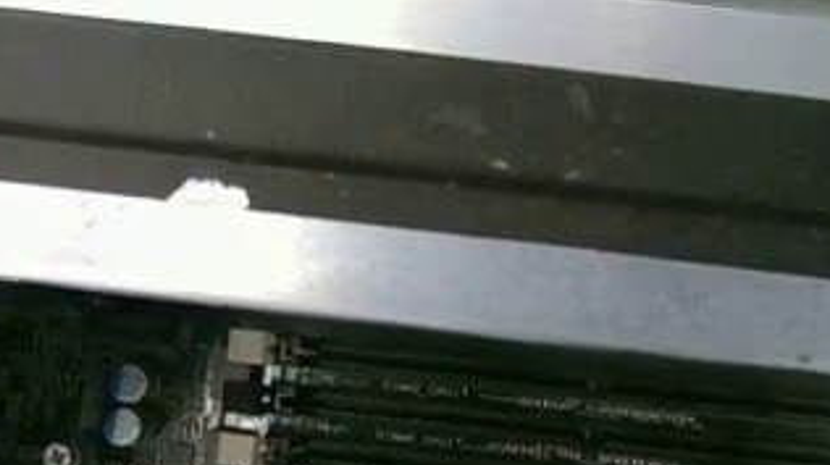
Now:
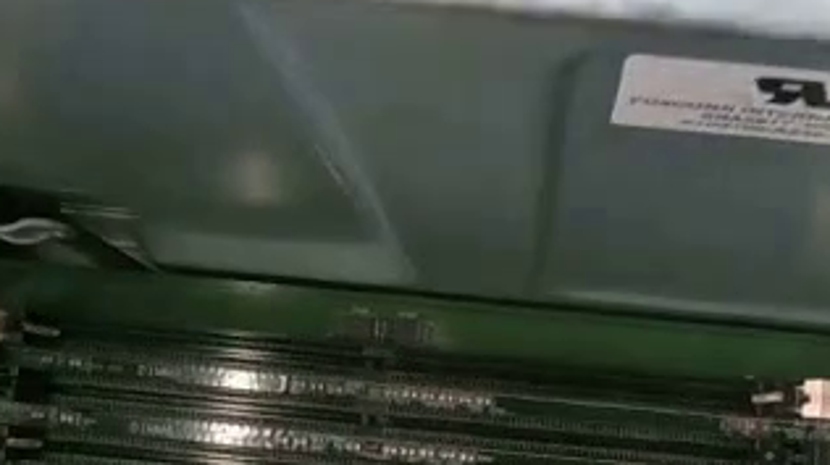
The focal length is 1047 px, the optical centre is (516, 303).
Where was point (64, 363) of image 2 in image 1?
[318, 379]
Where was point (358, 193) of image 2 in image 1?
hidden
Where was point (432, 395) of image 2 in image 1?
[642, 412]
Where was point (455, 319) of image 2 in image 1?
hidden
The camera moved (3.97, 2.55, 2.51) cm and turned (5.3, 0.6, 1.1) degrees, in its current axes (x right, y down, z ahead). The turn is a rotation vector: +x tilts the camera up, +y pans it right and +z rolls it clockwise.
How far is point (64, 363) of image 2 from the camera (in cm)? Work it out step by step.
Match in image 1: (318, 379)
Lens distortion: small
Without the rotation = (318, 379) rotated by (-5.3, -0.6, -1.1) degrees = (307, 482)
Shift in x = 307 - 64 = 243 px
Pixels from centre = 307 - 516 = -209 px
Depth = (focal length · move right - pixels from centre · move ahead) / shift = (1047 · 3.97 - (-209) · 2.51) / 243 = (4156.59 - (-524.59)) / 243 = 4681.18 / 243 = 19.3 cm
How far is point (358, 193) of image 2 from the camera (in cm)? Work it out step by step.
Match in image 1: hidden, so can't triangulate
Depth by eye ≈ 13.0 cm
